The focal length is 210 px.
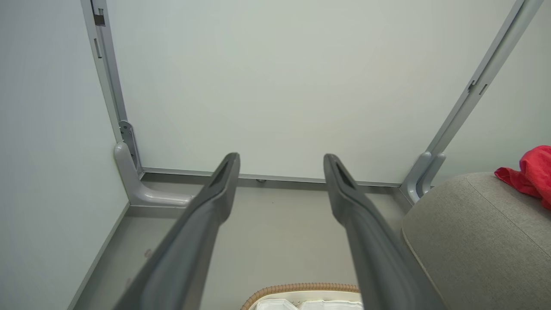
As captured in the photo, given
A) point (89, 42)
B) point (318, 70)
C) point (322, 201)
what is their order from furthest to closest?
point (322, 201)
point (318, 70)
point (89, 42)

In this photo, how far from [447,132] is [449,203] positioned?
0.360 metres

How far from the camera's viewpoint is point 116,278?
0.455m

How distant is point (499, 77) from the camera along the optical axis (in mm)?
596

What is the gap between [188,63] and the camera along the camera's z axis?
0.491m

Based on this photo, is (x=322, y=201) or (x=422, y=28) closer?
(x=422, y=28)

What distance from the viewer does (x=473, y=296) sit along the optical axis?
36.3 centimetres

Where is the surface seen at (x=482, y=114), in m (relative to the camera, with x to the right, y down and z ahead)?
(0.687, -0.109, 0.664)

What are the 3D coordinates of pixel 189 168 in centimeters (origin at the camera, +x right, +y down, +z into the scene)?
(-27.3, 6.6, 66.3)

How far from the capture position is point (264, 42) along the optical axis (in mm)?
485

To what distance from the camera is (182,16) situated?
0.436 m

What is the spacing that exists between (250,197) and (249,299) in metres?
0.398

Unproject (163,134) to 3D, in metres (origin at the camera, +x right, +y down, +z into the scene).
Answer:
(-0.317, -0.037, 0.586)

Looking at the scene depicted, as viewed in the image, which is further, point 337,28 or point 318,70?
point 318,70

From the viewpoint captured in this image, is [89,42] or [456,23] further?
[456,23]

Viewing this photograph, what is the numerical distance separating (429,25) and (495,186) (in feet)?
1.324

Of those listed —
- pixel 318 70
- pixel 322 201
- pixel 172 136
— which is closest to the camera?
pixel 318 70

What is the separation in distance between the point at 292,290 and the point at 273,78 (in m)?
0.467

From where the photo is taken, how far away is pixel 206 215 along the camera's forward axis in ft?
0.238

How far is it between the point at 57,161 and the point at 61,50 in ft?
0.541

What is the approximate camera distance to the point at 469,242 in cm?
39.1

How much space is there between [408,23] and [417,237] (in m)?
0.527

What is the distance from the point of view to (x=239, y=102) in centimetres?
56.0
